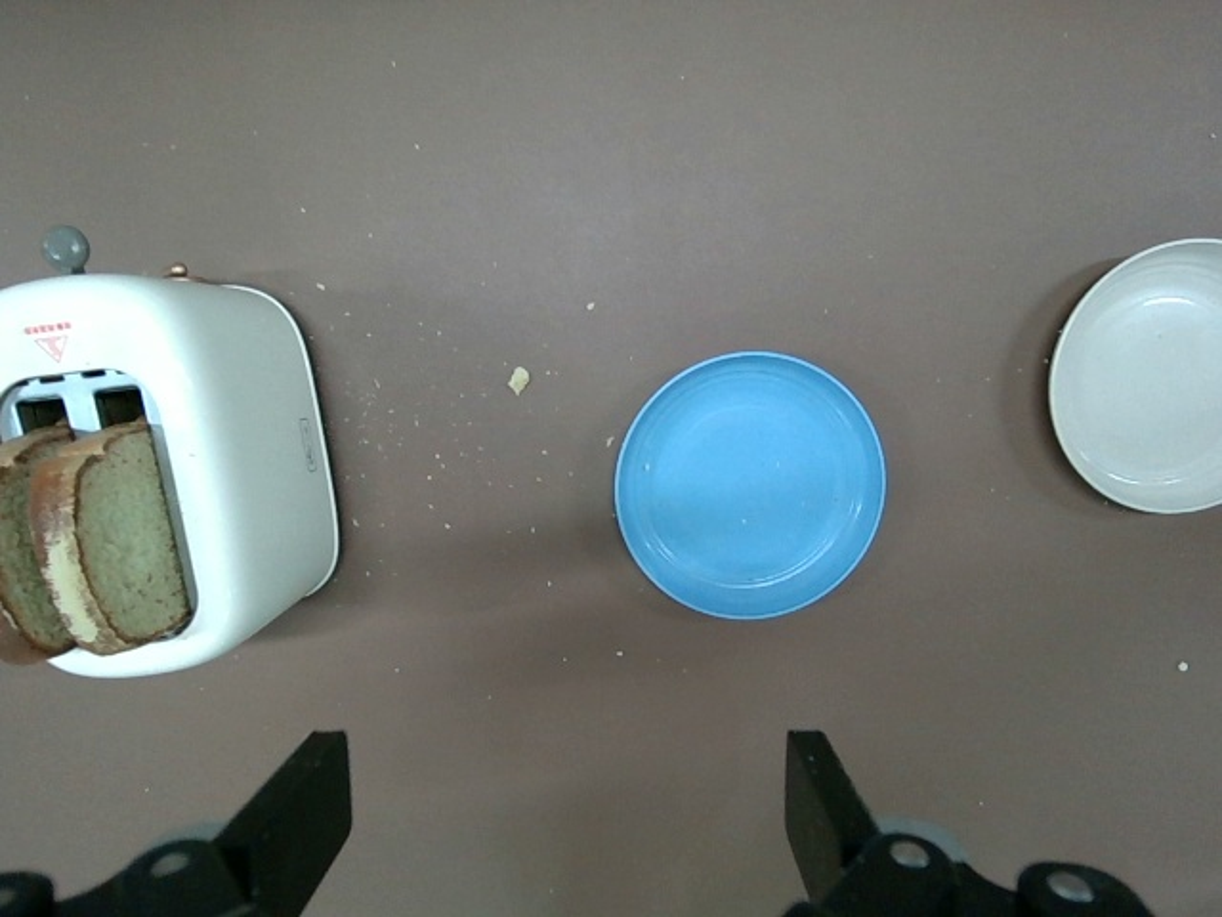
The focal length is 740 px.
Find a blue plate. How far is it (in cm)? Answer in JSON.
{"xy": [749, 472], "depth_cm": 55.8}
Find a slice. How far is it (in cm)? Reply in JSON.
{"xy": [100, 514], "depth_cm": 34.5}
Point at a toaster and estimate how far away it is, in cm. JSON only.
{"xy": [193, 354], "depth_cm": 39.6}
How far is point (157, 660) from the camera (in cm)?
40.9
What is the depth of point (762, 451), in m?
0.555
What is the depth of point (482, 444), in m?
0.556
